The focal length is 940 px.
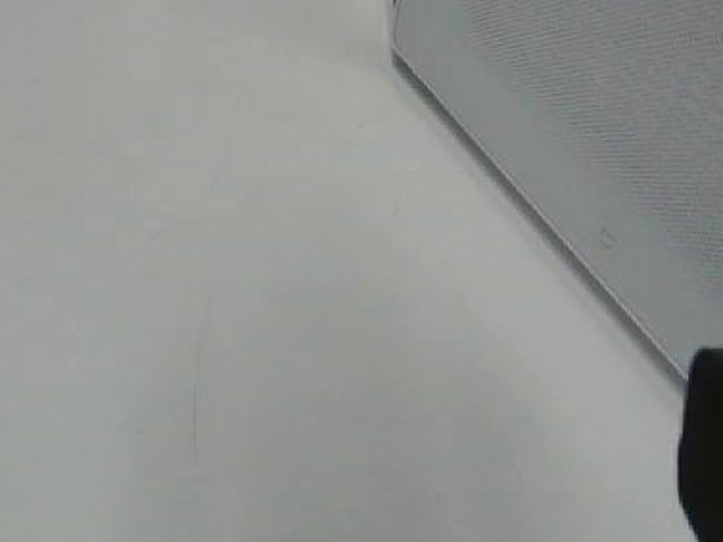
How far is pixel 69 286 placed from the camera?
0.419 meters

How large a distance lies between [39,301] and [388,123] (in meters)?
0.203

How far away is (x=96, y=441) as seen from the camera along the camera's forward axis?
1.239 ft

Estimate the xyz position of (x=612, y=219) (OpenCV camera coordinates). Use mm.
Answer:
(108, -23, 417)

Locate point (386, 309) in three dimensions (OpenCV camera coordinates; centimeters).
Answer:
(1.1, 1.7, 43.1)

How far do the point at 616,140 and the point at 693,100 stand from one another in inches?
1.87

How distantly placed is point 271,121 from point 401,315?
135mm

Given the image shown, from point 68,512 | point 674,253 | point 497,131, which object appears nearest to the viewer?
point 68,512

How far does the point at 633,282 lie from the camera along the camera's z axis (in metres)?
0.423

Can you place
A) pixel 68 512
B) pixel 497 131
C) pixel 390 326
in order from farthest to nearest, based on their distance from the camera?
pixel 497 131
pixel 390 326
pixel 68 512

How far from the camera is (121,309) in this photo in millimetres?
416

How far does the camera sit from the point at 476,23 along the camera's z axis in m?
0.450

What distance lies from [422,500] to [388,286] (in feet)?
0.331

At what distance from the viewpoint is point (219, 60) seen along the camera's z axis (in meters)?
0.519

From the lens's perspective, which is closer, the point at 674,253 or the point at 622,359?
the point at 674,253

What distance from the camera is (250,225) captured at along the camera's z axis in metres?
0.451

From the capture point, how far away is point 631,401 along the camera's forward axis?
16.43 inches

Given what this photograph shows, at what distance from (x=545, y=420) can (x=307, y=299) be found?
113 mm

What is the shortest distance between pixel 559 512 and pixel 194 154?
9.39 inches

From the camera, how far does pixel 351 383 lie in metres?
0.406

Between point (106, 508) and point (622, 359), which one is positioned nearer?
point (106, 508)

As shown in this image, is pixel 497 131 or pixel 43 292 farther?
pixel 497 131

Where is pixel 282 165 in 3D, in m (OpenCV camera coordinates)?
(-0.040, -0.053, 0.477)
